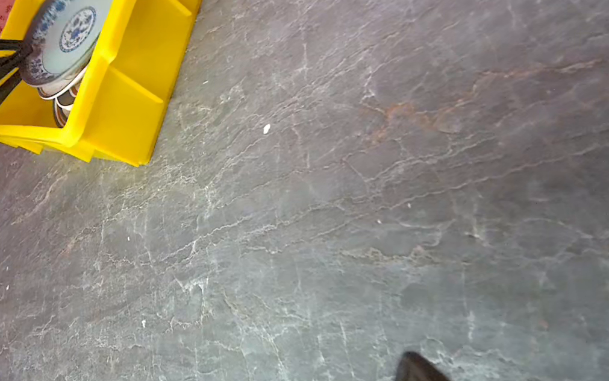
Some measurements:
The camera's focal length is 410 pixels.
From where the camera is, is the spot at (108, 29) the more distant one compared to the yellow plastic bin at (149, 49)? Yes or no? No.
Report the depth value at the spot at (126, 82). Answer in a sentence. The spot at (126, 82) lies at roughly 34 centimeters from the camera.
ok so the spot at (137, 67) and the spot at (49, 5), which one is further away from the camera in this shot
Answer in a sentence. Comparing the spot at (49, 5) and the spot at (137, 67), the more distant object is the spot at (49, 5).
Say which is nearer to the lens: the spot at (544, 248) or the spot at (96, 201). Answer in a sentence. In the depth comparison of the spot at (544, 248) and the spot at (96, 201), the closer one is the spot at (544, 248).
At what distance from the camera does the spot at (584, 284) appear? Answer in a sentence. The picture puts the spot at (584, 284) at a depth of 21 centimeters.
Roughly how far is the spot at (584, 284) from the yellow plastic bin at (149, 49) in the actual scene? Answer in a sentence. Measured point to point, the spot at (584, 284) and the yellow plastic bin at (149, 49) are 34 centimeters apart.
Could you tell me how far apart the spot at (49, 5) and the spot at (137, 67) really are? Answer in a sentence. The estimated distance from the spot at (137, 67) to the spot at (49, 5) is 20 centimeters.
